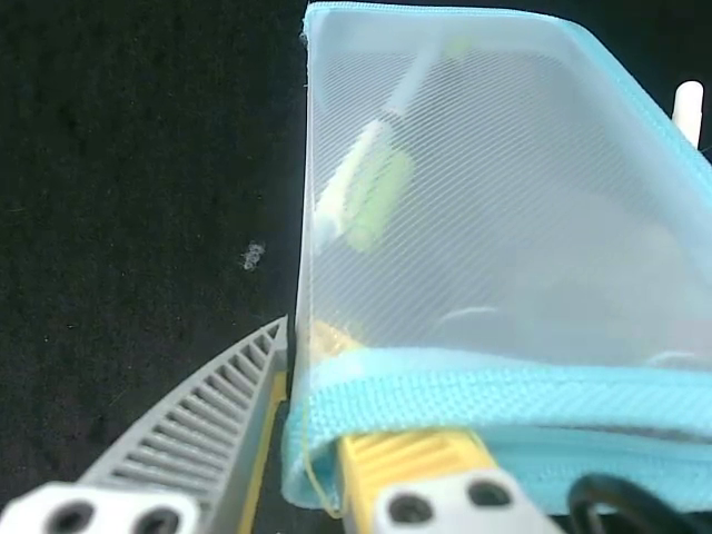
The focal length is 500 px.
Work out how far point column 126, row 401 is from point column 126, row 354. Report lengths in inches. approx. 0.9 inches
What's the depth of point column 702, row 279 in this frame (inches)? approx. 7.2 inches
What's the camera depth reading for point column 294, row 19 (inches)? approx. 9.7 inches
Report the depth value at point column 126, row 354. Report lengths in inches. approx. 10.0 inches
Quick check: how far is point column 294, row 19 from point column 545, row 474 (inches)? approx. 8.7 inches
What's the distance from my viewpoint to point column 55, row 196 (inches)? approx. 9.9 inches
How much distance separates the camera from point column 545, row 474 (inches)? approx. 4.9 inches
